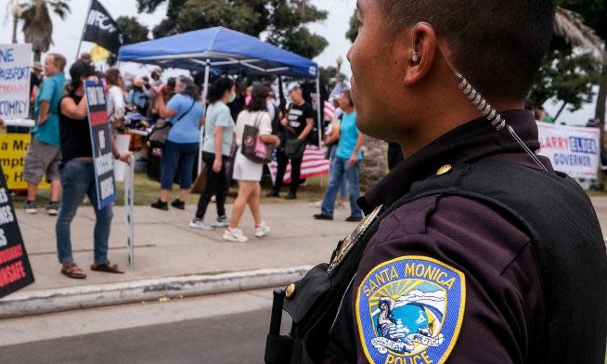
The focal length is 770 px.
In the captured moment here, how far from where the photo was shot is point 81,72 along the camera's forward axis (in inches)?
283

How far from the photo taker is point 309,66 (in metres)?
16.7

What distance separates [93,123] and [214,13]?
31.2 m

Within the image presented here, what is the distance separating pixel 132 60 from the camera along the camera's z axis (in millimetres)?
15990

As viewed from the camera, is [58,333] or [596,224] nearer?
[596,224]

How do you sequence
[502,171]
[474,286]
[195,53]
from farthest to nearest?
[195,53] > [502,171] > [474,286]

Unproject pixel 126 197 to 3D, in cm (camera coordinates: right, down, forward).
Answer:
(-181, 16, 782)

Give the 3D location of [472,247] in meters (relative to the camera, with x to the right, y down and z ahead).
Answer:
(0.21, 0.08, 1.00)

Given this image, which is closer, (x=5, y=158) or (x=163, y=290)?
(x=163, y=290)

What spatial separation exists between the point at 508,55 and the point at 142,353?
465 centimetres

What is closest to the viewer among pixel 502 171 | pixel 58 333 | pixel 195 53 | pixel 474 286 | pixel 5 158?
pixel 474 286

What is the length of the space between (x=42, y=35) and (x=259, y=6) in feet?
39.8

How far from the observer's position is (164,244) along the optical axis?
8.89 metres

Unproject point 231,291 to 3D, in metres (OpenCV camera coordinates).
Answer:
(-0.71, 1.07, 7.61)

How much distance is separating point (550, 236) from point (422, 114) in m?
0.27

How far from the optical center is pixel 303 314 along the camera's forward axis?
1170 millimetres

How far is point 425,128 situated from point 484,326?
1.25ft

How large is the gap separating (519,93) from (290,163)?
13608 millimetres

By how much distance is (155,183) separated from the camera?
14.5 m

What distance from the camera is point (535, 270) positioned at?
3.49ft

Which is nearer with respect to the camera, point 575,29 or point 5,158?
point 5,158

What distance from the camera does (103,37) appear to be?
12973mm

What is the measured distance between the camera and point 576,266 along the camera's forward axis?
44.9 inches
